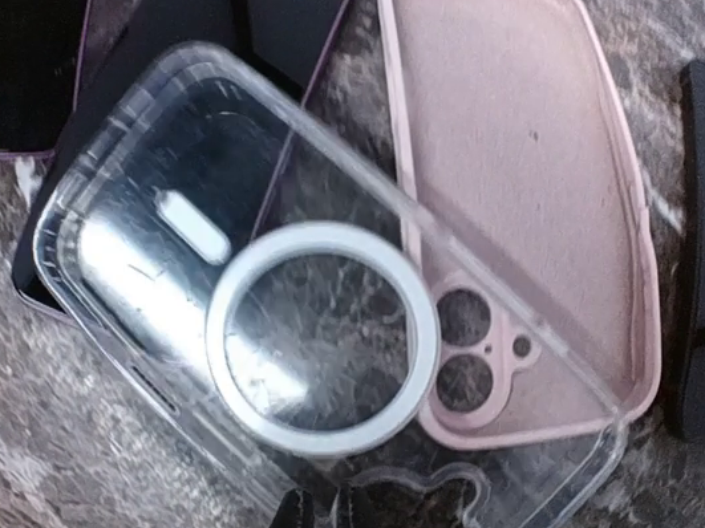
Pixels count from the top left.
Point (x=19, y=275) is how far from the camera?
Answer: Estimated at 11.5 centimetres.
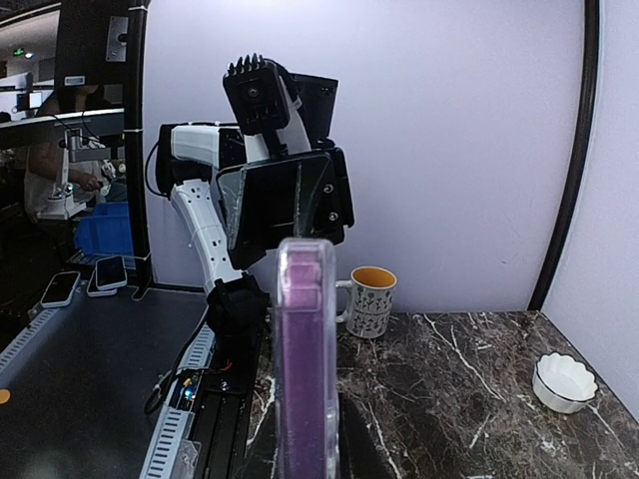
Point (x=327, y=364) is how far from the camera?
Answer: Estimated at 6.9 centimetres.
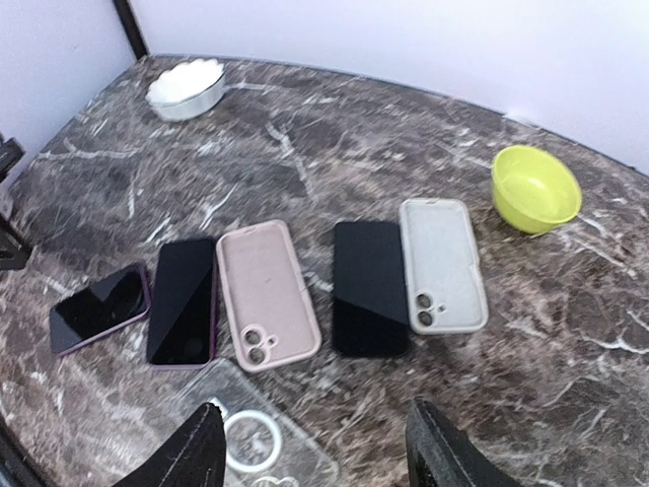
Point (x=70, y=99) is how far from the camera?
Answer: Estimated at 59.4 centimetres.
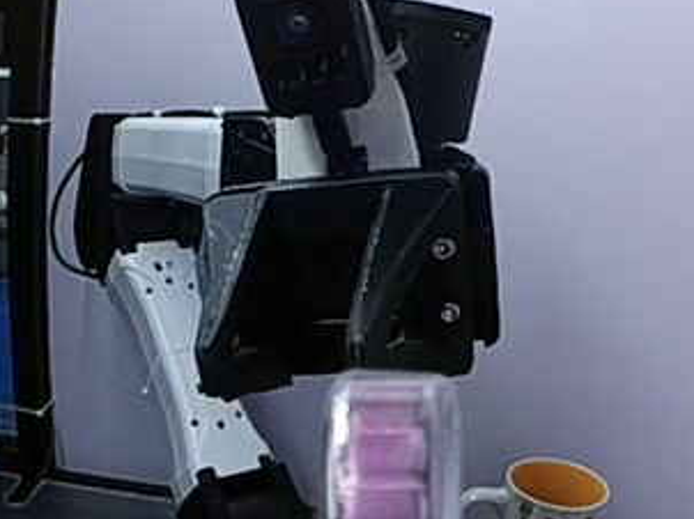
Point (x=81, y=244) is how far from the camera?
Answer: Estimated at 58.6 centimetres.
